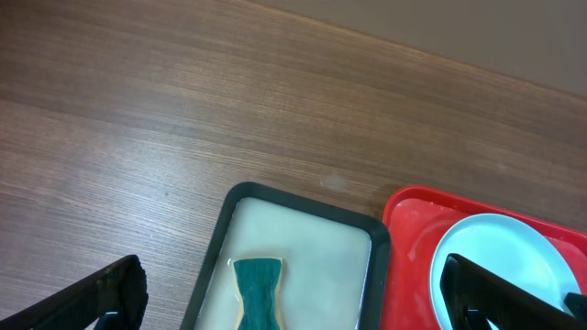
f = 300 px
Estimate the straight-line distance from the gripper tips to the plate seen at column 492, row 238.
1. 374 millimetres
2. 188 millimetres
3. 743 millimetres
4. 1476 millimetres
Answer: 1. 374 millimetres
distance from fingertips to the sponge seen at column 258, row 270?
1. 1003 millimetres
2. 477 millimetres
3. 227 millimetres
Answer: 3. 227 millimetres
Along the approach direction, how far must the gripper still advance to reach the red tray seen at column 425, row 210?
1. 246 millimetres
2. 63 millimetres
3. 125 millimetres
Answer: 1. 246 millimetres
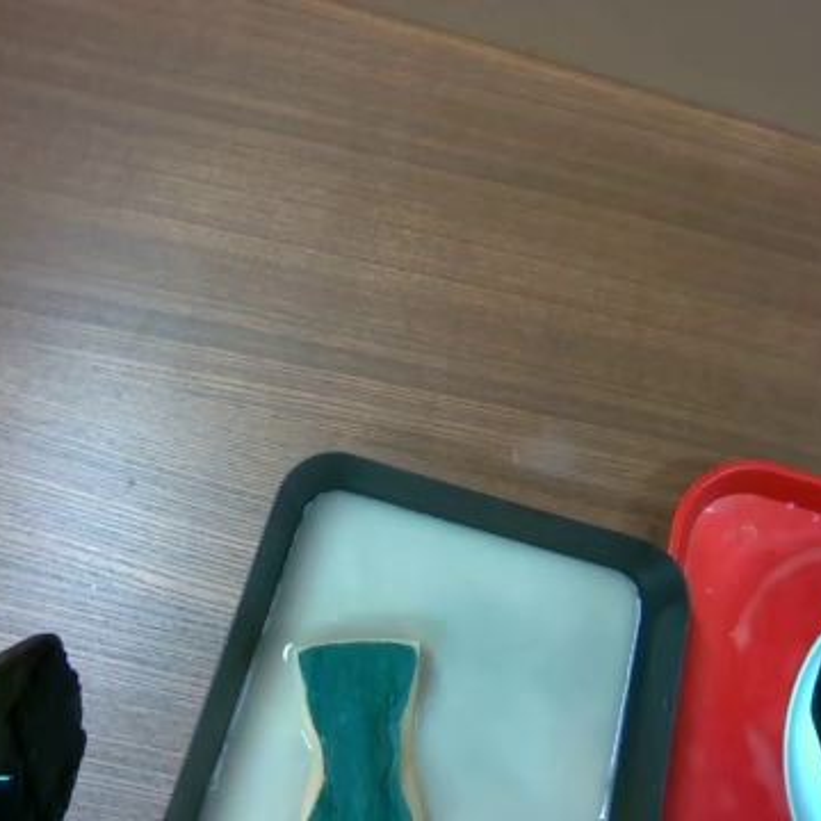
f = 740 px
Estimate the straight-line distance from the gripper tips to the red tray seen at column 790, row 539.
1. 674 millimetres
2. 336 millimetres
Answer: 2. 336 millimetres
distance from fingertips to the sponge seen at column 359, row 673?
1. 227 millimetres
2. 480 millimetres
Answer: 1. 227 millimetres
